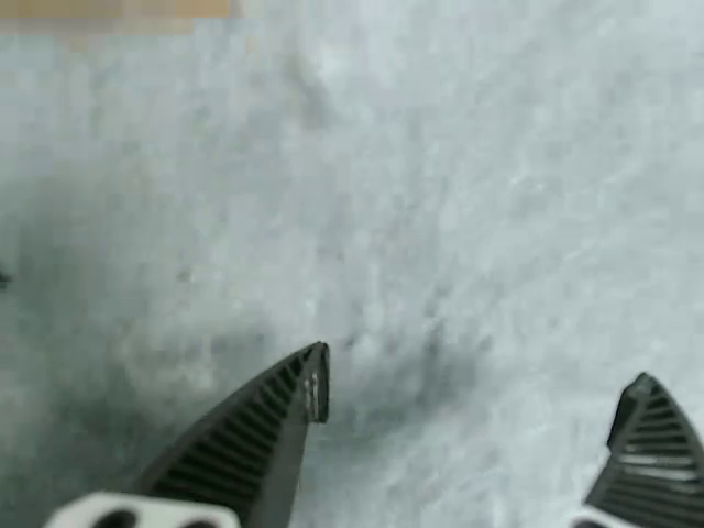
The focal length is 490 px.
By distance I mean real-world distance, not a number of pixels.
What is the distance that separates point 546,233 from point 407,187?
0.049 metres

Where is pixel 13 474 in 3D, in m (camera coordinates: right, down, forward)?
(-0.104, 0.062, 0.145)

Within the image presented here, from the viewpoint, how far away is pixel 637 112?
0.178 meters

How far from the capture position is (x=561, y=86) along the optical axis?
182 mm

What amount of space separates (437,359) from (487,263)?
0.118 feet

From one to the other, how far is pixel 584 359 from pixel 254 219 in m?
0.115

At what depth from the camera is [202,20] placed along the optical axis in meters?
0.191

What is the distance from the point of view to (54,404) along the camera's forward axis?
0.151 metres

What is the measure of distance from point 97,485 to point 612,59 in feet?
0.733

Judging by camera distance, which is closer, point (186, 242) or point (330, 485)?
point (330, 485)

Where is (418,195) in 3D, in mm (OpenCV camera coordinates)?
(18, -24, 170)

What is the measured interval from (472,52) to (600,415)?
13.3cm

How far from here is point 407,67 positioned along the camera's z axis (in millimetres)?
185

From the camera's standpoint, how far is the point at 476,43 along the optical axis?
0.614 ft

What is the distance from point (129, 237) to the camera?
0.545ft

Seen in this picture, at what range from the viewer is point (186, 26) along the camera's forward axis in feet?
0.624

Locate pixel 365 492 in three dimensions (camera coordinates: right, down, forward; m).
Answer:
(0.000, 0.066, 0.144)

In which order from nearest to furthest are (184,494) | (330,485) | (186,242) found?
(184,494) → (330,485) → (186,242)

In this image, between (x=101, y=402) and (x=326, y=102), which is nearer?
(x=101, y=402)

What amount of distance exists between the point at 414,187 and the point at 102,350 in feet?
0.372

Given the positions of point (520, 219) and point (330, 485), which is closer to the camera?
point (330, 485)

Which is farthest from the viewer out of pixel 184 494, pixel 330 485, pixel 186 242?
pixel 186 242

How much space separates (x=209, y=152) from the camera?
0.175 metres
